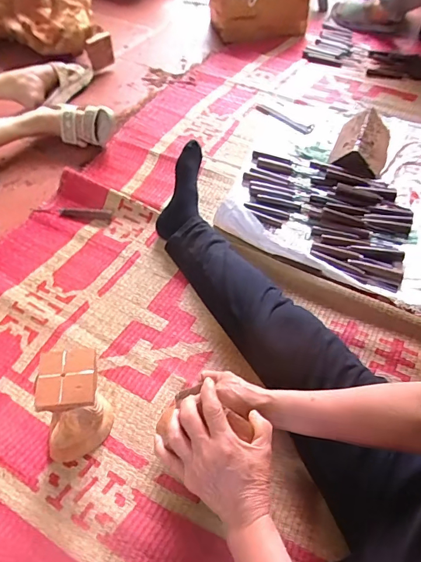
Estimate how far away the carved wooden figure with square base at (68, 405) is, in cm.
56.9
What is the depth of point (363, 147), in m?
0.97
